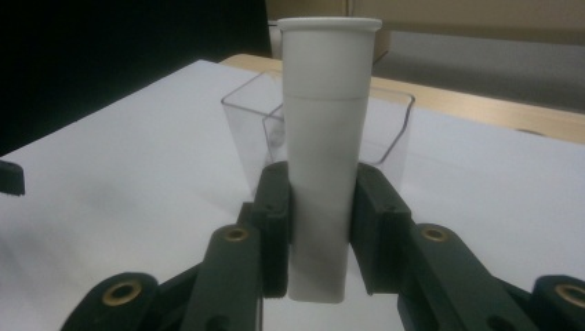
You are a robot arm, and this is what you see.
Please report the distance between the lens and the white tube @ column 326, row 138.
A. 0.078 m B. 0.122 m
A. 0.078 m
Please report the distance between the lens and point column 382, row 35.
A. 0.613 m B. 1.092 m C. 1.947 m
C. 1.947 m
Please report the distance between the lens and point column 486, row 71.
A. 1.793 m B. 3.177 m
A. 1.793 m
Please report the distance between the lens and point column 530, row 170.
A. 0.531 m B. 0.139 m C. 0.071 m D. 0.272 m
D. 0.272 m
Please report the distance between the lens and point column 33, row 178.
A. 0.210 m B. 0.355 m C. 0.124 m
B. 0.355 m
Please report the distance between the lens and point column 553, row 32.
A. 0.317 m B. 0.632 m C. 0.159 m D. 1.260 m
D. 1.260 m
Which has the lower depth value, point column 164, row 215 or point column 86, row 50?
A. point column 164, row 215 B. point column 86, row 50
A. point column 164, row 215
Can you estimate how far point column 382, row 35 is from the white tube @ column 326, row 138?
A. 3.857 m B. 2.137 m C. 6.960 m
B. 2.137 m
